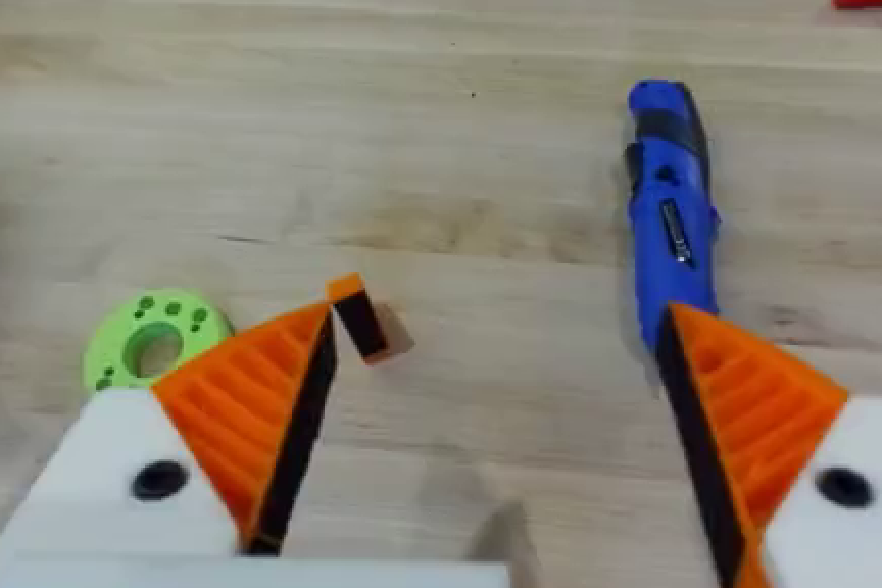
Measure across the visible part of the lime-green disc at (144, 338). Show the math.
True size ≈ 8.4 cm
Opposite edges: (85, 374), (206, 302)
Size in the image = sqrt((206 - 85)^2 + (374 - 302)^2) = 141 px
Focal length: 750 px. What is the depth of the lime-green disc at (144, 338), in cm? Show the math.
Distance from the camera = focal length * true size / size in the image = 750 * 8.4 / 141 = 44.7 cm
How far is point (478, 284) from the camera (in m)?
0.496
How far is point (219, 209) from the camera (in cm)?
53.8
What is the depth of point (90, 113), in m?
0.591
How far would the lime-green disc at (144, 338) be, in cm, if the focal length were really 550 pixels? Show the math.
Distance from the camera = focal length * true size / size in the image = 550 * 8.4 / 141 = 32.8 cm
